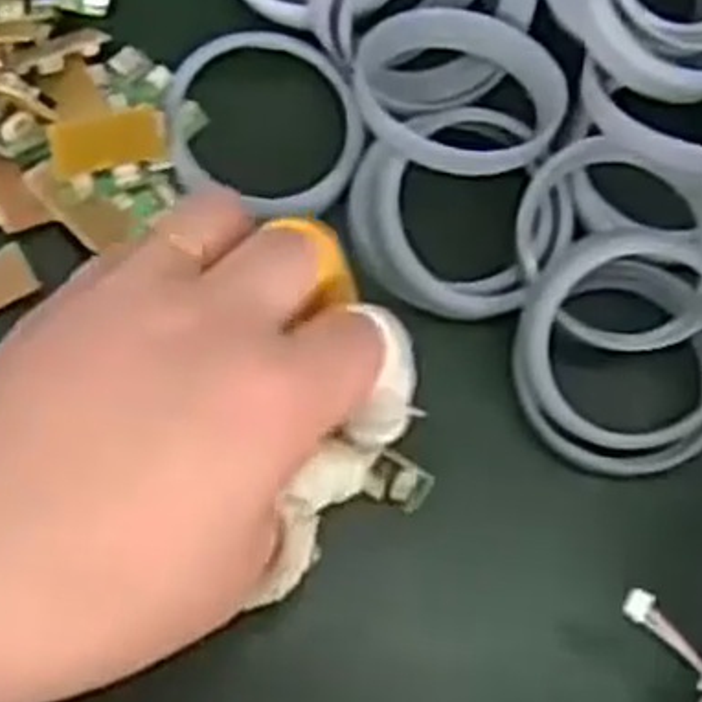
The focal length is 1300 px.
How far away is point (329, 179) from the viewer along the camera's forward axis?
1.223 ft

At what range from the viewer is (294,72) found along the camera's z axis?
0.385 meters

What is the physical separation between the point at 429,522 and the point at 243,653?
62 mm

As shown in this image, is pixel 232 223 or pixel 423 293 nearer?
pixel 232 223

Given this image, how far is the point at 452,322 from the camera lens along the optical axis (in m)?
0.364

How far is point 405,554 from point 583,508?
0.174 feet

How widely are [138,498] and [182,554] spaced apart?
0.052 feet

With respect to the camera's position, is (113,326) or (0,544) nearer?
(0,544)

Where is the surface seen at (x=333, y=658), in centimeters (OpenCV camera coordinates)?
(-0.5, 7.9, 34.7)

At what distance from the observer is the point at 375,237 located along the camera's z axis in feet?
1.176

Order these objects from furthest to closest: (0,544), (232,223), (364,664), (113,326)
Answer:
1. (364,664)
2. (232,223)
3. (113,326)
4. (0,544)

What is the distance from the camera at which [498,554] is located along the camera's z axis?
14.48 inches

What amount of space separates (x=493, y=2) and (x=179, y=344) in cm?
17.6

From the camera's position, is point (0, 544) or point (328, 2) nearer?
point (0, 544)

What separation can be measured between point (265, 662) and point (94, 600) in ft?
0.299

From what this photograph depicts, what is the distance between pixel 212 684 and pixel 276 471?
0.268 feet

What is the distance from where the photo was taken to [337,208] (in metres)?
0.373

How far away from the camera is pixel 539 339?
344mm

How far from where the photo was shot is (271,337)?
28.3 cm

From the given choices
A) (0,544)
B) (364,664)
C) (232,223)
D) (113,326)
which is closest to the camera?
(0,544)

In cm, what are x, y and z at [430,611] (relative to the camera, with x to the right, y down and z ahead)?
(2.1, 7.0, 36.0)

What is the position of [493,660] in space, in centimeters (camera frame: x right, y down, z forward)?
(3.8, 8.3, 36.1)

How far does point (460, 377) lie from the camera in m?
0.368
